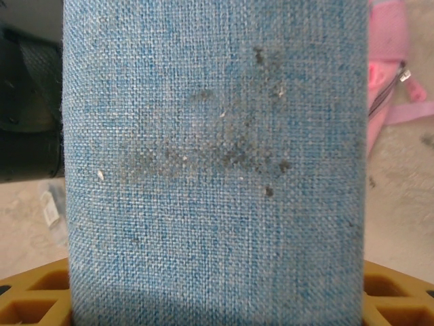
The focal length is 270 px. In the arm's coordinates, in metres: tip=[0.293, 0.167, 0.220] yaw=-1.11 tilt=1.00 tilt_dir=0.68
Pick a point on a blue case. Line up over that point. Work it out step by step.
Blue case: at (217, 164)
Spot straight below the gripper: (217, 257)
Error right in the picture ≈ 0.019 m
Error up in the picture ≈ 0.009 m
Picture right, in the arm's axes = (cos(yaw), sin(yaw)) = (cos(-1.11), sin(-1.11)) = (0.445, -0.896)
Picture up, in the arm's axes = (-sin(yaw), cos(yaw)) = (0.896, 0.445)
Move = error right * picture right + error up * picture up = 0.019 * (0.445, -0.896) + 0.009 * (0.896, 0.445) = (0.017, -0.013) m
New position = tip + move = (0.293, 0.167) + (0.017, -0.013) = (0.310, 0.154) m
Distance to move = sqrt(0.017^2 + (-0.013)^2) = 0.021 m
Lined up to begin with (within 0.02 m)? 0.021 >= 0.02, so no
